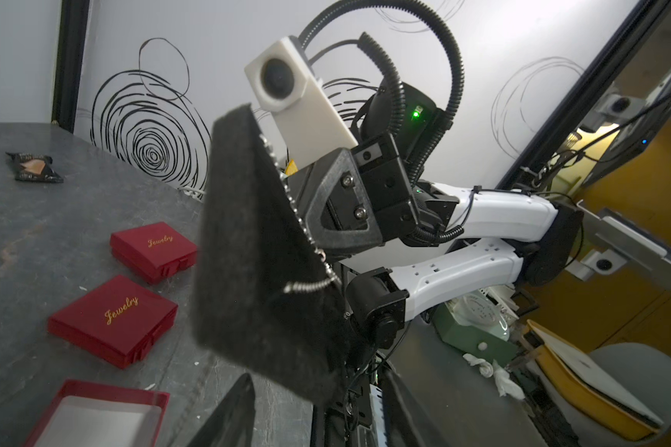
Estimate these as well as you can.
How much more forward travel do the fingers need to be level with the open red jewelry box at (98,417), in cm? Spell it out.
seven centimetres
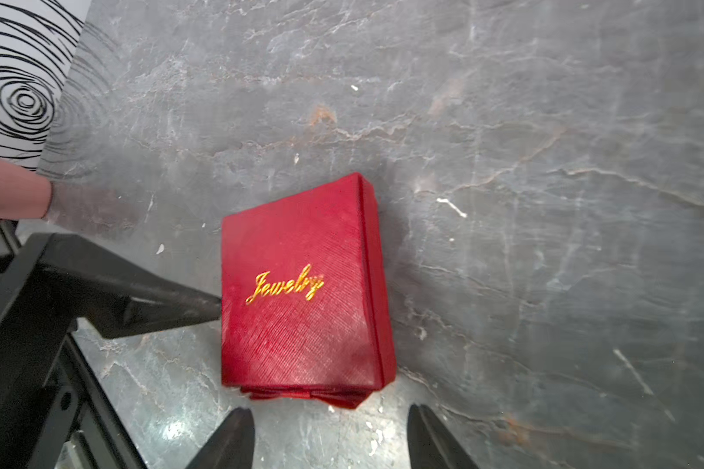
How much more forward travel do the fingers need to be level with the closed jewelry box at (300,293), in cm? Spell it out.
five centimetres
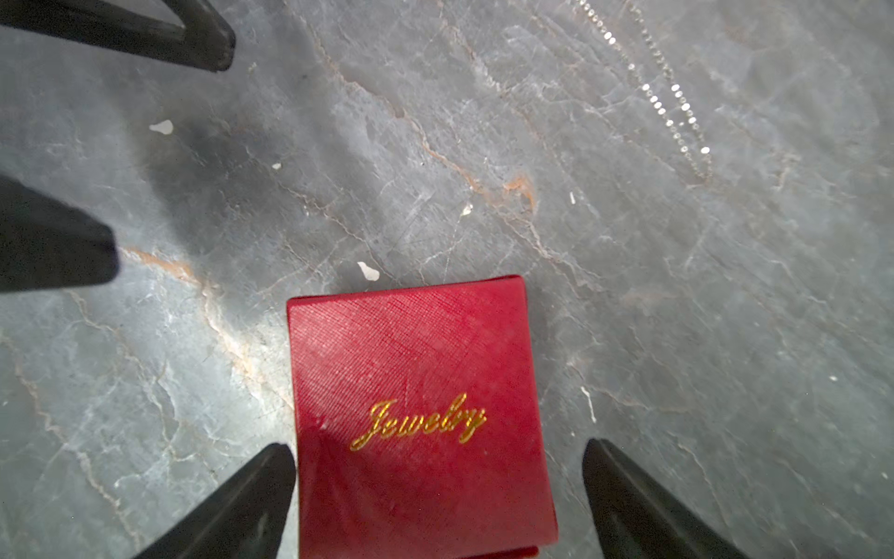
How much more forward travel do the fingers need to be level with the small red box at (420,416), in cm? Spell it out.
one centimetre
